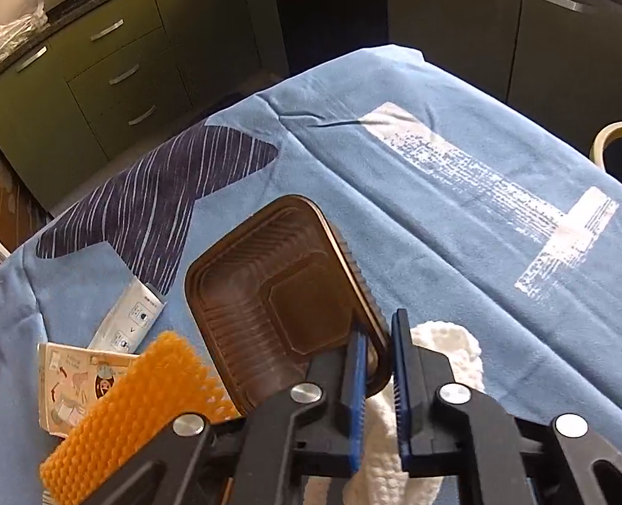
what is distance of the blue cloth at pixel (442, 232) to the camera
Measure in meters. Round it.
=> 0.23 m
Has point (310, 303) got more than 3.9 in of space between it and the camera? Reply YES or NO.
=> YES
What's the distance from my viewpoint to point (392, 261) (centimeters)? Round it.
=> 22 cm
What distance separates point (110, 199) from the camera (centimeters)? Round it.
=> 28 cm
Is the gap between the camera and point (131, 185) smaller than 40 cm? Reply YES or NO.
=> YES
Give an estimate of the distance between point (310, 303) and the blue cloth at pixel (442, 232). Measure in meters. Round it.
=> 0.13 m
